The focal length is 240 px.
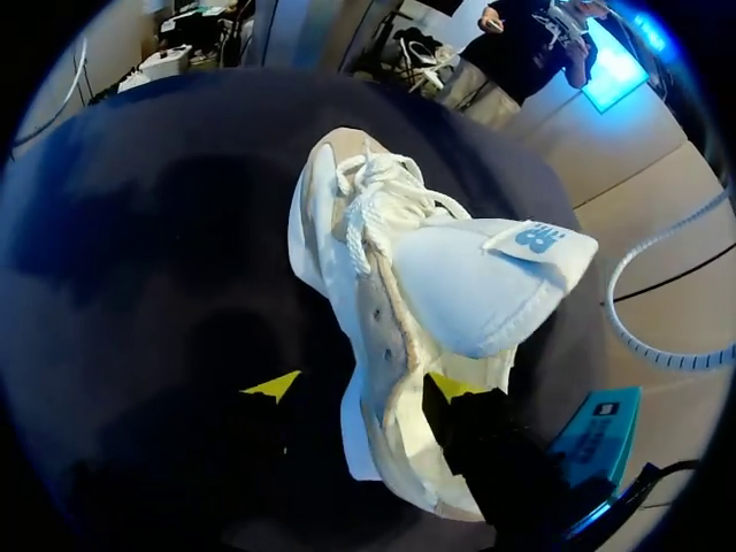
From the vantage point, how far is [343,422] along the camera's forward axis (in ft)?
0.519

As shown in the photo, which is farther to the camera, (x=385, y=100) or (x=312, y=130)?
(x=385, y=100)

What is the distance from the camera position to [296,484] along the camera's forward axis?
132 mm

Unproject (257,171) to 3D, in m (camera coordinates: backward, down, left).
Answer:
(-0.191, -0.101, 0.100)

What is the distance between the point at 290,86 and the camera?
9.40 inches

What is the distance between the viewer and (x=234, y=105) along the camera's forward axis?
0.201 metres

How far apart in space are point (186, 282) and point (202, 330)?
3.9cm

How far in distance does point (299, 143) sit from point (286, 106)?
0.241 feet

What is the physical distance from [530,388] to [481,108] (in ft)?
3.942

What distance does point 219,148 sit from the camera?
0.182 meters

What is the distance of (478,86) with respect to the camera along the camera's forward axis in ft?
2.587

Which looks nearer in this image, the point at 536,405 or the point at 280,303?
the point at 280,303

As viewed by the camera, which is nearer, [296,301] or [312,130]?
[296,301]

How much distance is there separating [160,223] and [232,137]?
11.5 cm

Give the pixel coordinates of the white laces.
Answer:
[384,207]

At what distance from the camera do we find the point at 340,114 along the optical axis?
25.2 cm

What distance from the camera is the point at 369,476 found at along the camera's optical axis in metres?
0.135

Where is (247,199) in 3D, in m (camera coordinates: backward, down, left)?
(-0.181, -0.070, 0.100)
